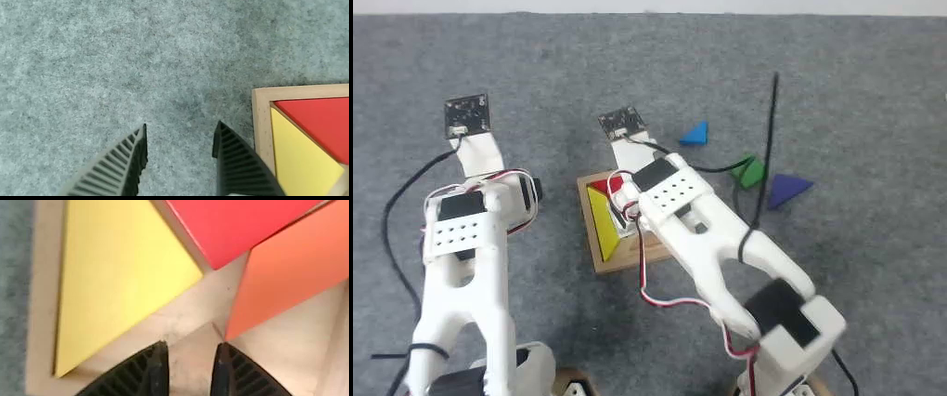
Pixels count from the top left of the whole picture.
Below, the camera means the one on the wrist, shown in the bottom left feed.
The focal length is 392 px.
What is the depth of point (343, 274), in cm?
13.4
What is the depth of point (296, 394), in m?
0.15
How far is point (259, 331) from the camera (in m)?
0.15
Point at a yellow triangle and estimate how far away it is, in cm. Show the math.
Pixel: (112, 257)
Opposite edges: (63, 240), (183, 248)
Size in pixels = √((183 - 63)² + (248 - 240)²) = 120 px
Real size ≈ 4.2 cm
Depth = focal length · real size / size in pixels = 392 · 4.2 / 120 = 13.7 cm
